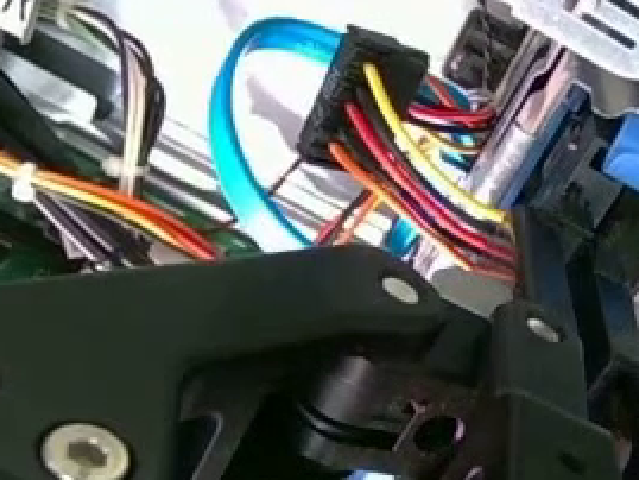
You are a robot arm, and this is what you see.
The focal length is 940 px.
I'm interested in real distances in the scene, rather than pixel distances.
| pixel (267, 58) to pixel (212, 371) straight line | 24.0 cm |
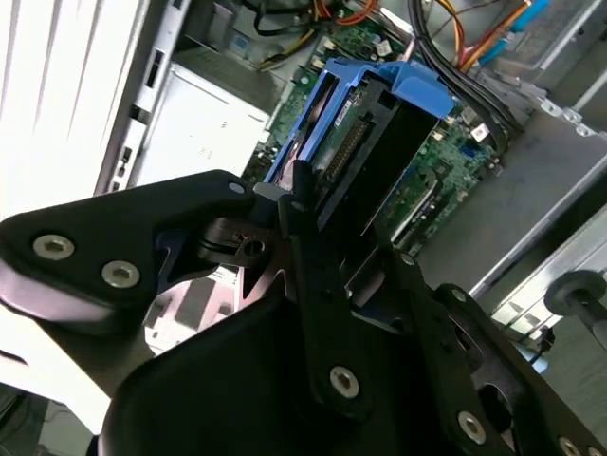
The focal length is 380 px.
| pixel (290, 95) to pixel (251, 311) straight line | 36.7 cm |
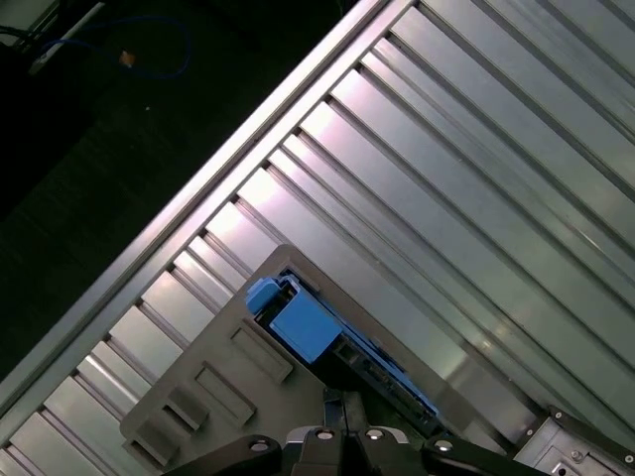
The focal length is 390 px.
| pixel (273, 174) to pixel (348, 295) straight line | 12.3 cm |
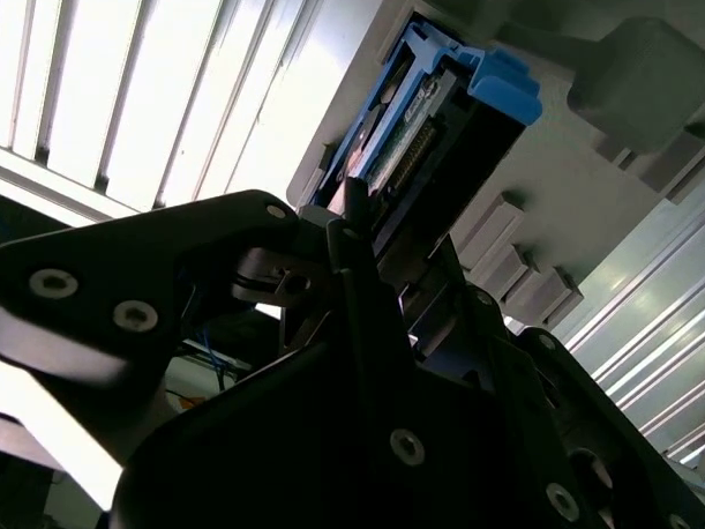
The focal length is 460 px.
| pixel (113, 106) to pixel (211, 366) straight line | 111.1 cm |
